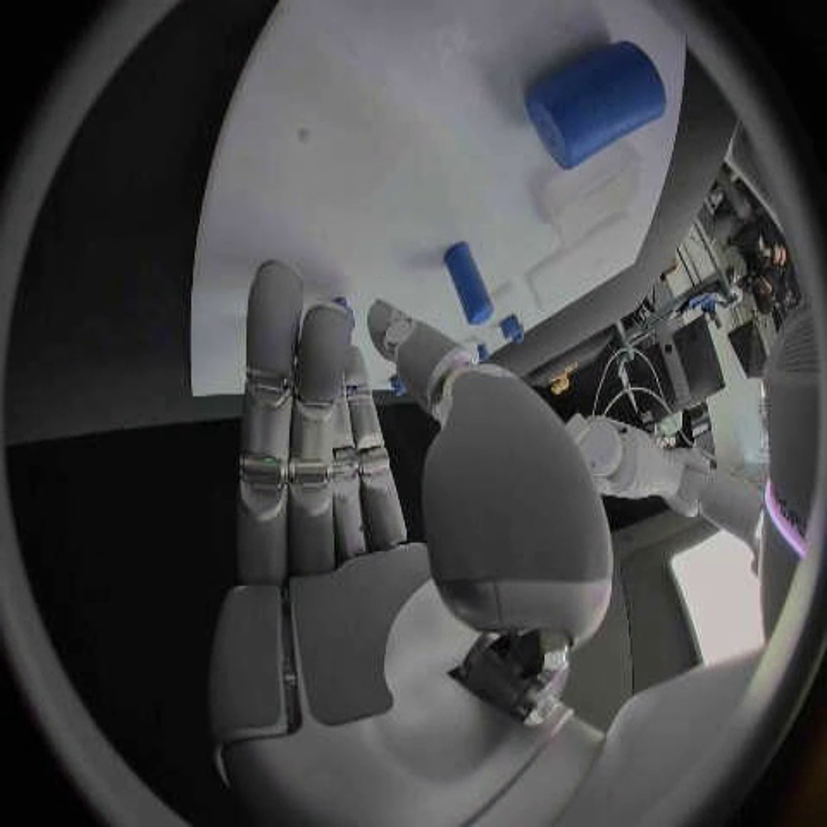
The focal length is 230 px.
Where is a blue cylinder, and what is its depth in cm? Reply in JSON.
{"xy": [469, 285], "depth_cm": 12.0}
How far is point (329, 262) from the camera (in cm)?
11.6
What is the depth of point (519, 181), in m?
0.10
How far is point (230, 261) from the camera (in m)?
0.08
